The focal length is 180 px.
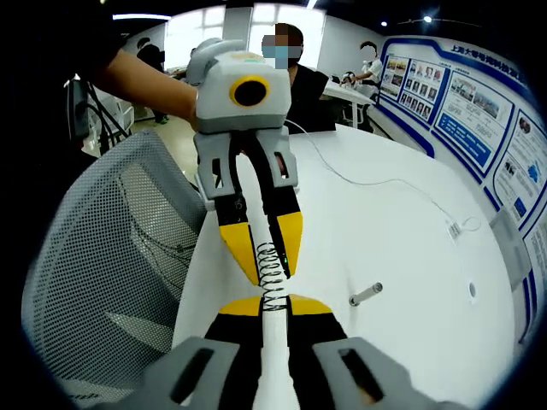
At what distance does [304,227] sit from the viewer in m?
0.28

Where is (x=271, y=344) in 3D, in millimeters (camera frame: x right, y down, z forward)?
(-6, 148, 161)

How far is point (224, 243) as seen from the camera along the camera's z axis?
0.24 m

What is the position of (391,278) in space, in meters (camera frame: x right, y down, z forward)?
(0.179, 0.105, 0.226)

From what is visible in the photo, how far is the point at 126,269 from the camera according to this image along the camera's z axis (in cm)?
15.4

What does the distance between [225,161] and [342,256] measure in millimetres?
207

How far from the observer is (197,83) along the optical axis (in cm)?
10.4

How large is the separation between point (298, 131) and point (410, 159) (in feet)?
1.56

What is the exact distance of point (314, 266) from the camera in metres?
0.23

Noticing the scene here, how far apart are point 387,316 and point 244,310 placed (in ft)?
0.73

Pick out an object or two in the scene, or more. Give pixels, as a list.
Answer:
- spring (271, 277)

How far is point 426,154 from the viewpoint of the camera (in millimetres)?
1962

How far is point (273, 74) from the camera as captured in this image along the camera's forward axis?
0.10m

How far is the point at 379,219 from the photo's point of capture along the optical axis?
0.31m

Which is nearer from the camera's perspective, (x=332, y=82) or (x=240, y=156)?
(x=240, y=156)

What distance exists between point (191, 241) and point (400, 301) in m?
0.35

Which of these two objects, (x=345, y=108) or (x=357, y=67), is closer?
(x=345, y=108)

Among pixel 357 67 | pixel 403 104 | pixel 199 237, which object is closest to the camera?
pixel 199 237
